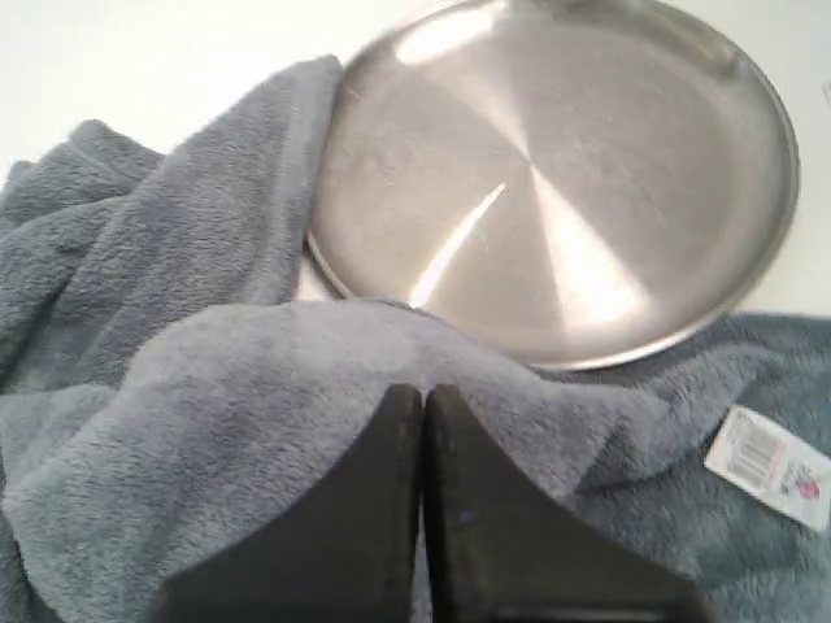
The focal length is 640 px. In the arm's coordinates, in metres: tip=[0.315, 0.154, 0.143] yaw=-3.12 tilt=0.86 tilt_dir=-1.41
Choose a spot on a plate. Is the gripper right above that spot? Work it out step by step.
Plate: pixel (558, 182)
Where the gripper would land: (470, 554)
Error right in the picture ≈ 0.055 m
Error up in the picture ≈ 0.191 m
Picture right, in the arm's axes = (cos(yaw), sin(yaw)) = (cos(-3.12), sin(-3.12)) = (-1.000, -0.022)
Picture up, in the arm's axes = (-sin(yaw), cos(yaw)) = (0.022, -1.000)
Move = error right × picture right + error up × picture up = 0.055 × (-1.000, -0.022) + 0.191 × (0.022, -1.000) = (-0.051, -0.192) m
New position = tip + move = (0.315, 0.154) + (-0.051, -0.192) = (0.264, -0.038) m
Length of the move = √((-0.051)² + (-0.192)²) = 0.199 m
Lined up (within 0.02 m)? 0.199 ≥ 0.02, so no
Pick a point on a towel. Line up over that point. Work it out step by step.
Towel: pixel (196, 260)
Where the gripper would land: (470, 554)
Error right in the picture ≈ -0.130 m
Error up in the picture ≈ 0.135 m
Picture right, in the arm's axes = (cos(yaw), sin(yaw)) = (cos(-3.12), sin(-3.12)) = (-1.000, -0.022)
Picture up, in the arm's axes = (-sin(yaw), cos(yaw)) = (0.022, -1.000)
Move = error right × picture right + error up × picture up = -0.130 × (-1.000, -0.022) + 0.135 × (0.022, -1.000) = (0.133, -0.132) m
New position = tip + move = (0.315, 0.154) + (0.133, -0.132) = (0.448, 0.022) m
Length of the move = √(0.133² + (-0.132)²) = 0.187 m
Lined up before the move (within 0.02 m)? 0.187 ≥ 0.02, so no
